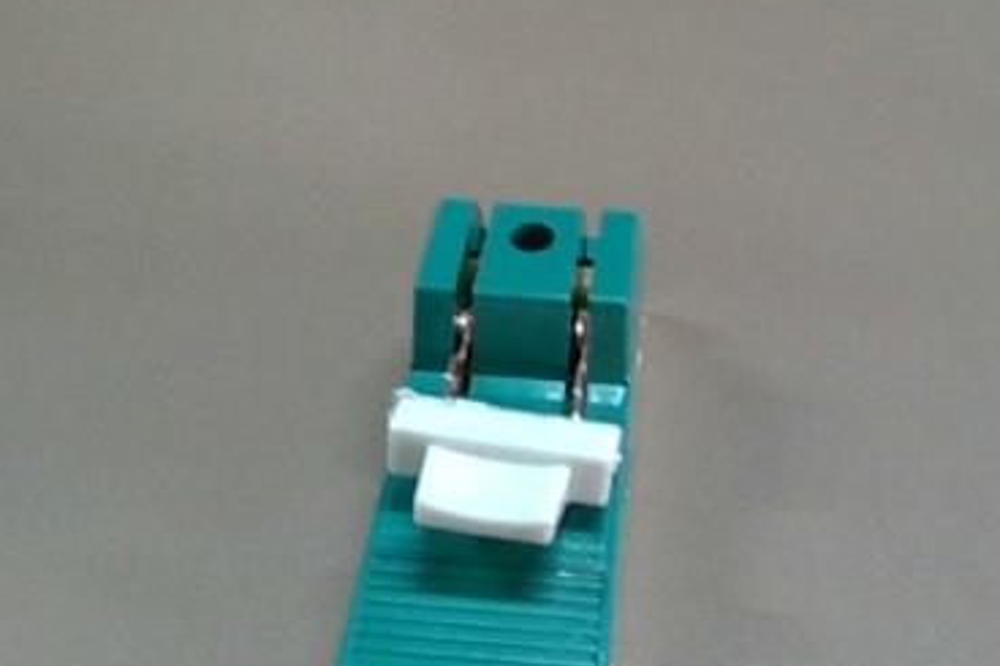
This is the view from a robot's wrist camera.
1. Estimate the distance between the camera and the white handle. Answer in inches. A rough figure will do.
7
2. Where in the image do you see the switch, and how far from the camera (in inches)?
(495, 569), 7 in
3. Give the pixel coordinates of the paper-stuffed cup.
No paper-stuffed cup in this image
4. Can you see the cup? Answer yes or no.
No
